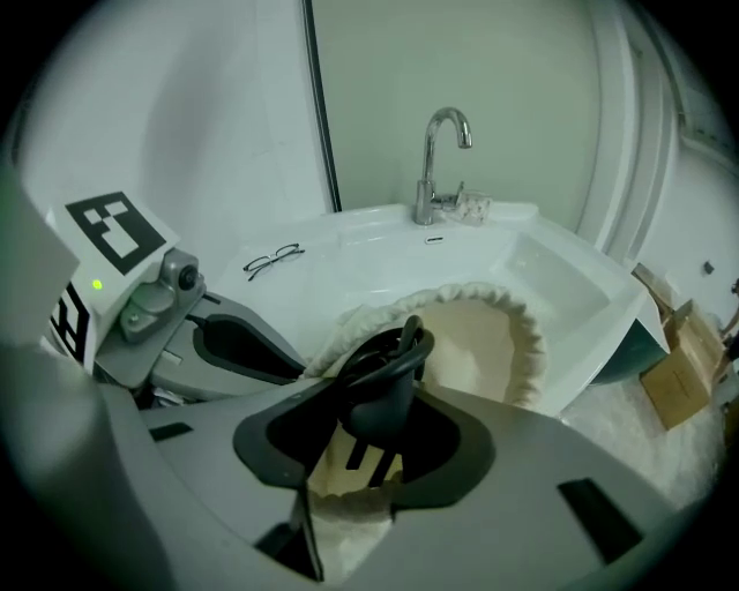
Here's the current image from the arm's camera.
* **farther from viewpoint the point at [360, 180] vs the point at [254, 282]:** The point at [360, 180]
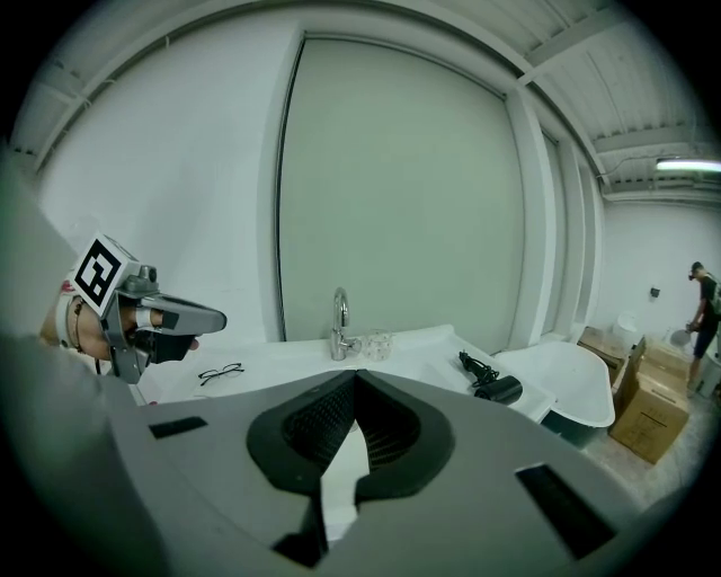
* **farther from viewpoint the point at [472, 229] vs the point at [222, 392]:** The point at [472, 229]
